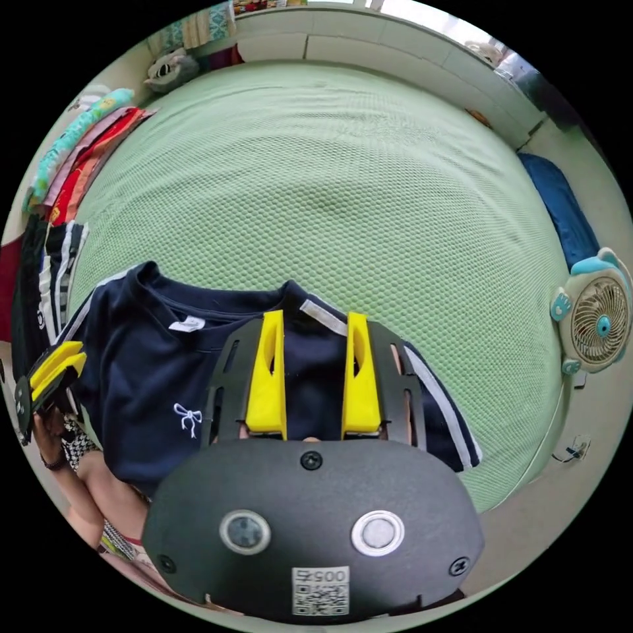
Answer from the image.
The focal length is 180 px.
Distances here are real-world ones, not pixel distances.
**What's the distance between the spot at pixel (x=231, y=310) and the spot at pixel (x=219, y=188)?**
Approx. 17.5 centimetres.

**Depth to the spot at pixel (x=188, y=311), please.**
Approx. 17.5 centimetres.

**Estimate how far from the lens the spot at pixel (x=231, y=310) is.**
Approx. 17.9 centimetres.

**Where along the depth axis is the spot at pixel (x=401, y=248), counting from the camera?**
Approx. 19.7 centimetres.

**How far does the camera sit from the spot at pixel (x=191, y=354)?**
Approx. 17.4 centimetres.

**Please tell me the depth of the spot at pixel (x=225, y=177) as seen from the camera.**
Approx. 19.3 centimetres.

